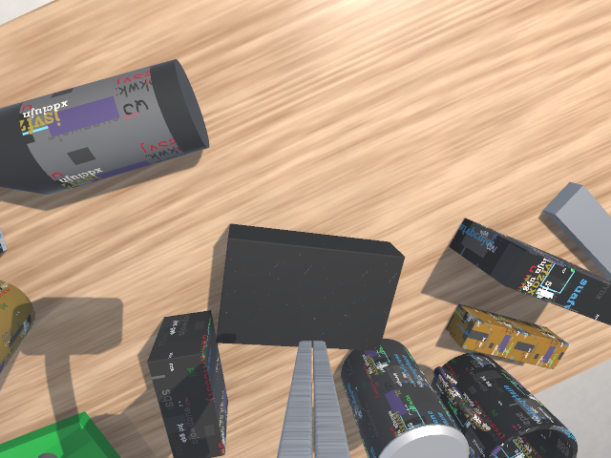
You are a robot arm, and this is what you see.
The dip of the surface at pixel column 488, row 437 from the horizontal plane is 90 deg.
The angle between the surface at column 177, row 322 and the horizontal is 90 deg.
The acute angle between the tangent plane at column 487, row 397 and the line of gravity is 2 deg.
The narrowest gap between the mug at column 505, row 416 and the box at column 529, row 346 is 1.5 centimeters.
